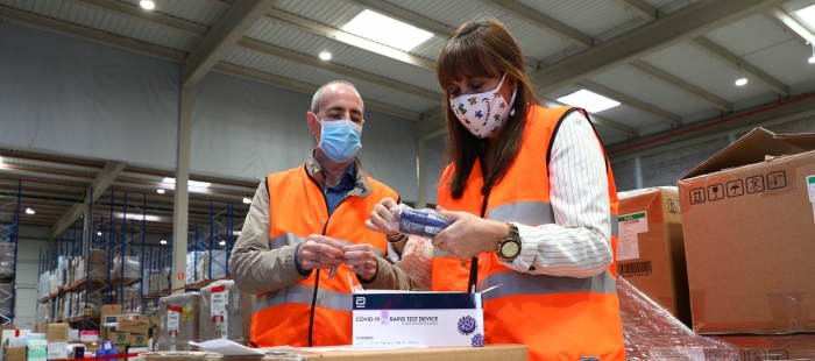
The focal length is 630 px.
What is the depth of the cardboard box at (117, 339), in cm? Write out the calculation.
Opposite edges: (106, 338), (129, 339)
Actual size: about 29.3 cm
Apparent size = sqrt((129 - 106)^2 + (339 - 338)^2) = 23 px
Depth = focal length * actual size / apparent size = 630 * 29.3 / 23 = 802.6 cm
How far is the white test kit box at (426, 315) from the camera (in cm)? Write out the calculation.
Opposite edges: (352, 318), (483, 318)
Actual size: about 24.4 cm
Apparent size = 483 - 352 = 131 px
Depth = focal length * actual size / apparent size = 630 * 24.4 / 131 = 117.3 cm
